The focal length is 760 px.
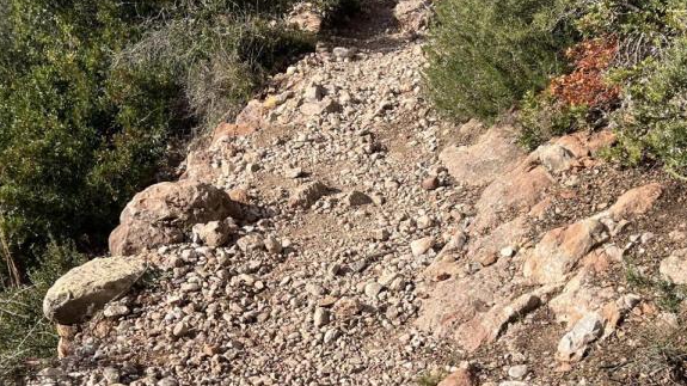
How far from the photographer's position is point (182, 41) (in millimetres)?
11195

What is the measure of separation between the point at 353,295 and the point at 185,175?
3796mm

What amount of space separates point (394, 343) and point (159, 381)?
72.1 inches

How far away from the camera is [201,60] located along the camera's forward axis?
1096cm

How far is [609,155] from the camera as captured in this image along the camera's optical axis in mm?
6033

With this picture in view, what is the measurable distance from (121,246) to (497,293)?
3.65m

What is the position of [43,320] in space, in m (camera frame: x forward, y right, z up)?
(6.90, -2.83, -1.20)

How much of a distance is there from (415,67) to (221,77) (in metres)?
2.62

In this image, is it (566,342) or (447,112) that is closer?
(566,342)

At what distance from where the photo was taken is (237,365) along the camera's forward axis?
5.89 metres

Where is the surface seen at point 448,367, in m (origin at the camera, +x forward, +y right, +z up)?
(5.33, 0.73, -1.22)

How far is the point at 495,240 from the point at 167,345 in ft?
9.32

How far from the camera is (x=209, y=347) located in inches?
237

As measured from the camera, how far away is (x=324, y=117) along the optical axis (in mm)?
9427

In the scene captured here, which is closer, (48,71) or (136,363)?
(136,363)

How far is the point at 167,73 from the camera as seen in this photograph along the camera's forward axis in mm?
10765

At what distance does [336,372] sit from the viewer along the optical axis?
5668mm

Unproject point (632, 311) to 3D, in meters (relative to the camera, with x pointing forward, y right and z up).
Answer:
(4.99, 1.84, -0.76)

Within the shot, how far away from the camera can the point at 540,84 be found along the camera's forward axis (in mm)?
7406

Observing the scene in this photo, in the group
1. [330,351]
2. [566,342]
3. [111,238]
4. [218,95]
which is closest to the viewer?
[566,342]

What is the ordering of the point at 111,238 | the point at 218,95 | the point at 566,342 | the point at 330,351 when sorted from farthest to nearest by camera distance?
the point at 218,95 → the point at 111,238 → the point at 330,351 → the point at 566,342

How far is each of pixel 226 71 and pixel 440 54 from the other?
10.5 ft

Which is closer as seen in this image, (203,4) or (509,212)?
(509,212)
